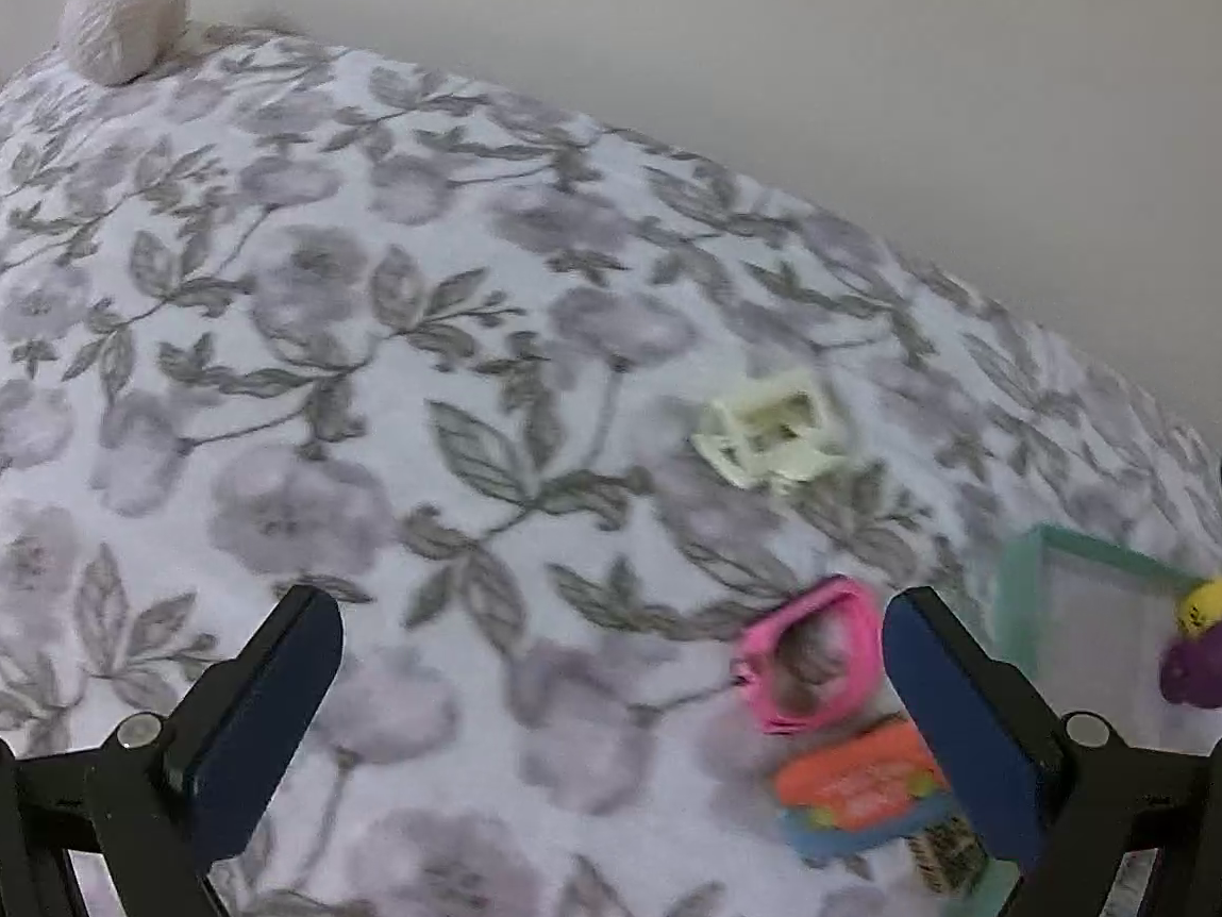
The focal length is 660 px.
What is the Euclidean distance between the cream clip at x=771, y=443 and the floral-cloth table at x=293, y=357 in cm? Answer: 20.2 cm
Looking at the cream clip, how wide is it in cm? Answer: 5.7 cm
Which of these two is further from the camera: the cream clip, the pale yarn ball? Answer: the pale yarn ball
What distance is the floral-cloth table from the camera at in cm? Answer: 25.8 cm
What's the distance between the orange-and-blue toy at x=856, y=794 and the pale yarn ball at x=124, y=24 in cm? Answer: 60.4 cm
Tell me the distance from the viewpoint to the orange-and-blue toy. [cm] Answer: 17.4 cm
